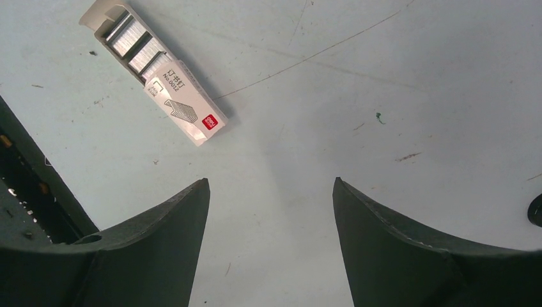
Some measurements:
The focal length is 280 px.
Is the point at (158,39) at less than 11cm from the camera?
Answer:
Nope
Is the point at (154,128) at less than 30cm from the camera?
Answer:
Yep
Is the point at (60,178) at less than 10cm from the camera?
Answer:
Nope
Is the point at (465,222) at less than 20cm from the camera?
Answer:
Nope
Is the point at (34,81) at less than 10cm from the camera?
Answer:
Nope
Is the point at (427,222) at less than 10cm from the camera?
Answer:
Nope
